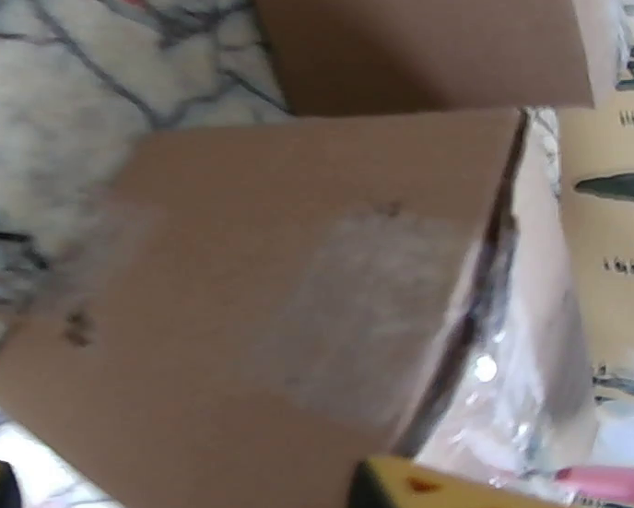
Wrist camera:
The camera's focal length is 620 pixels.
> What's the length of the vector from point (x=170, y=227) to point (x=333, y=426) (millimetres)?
95
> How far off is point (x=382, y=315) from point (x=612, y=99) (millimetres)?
733
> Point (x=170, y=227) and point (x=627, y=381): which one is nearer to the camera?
point (x=170, y=227)
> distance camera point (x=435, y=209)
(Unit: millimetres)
143
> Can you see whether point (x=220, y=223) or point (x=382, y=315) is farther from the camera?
point (x=220, y=223)
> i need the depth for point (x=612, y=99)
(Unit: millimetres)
721
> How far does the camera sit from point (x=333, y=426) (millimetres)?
124
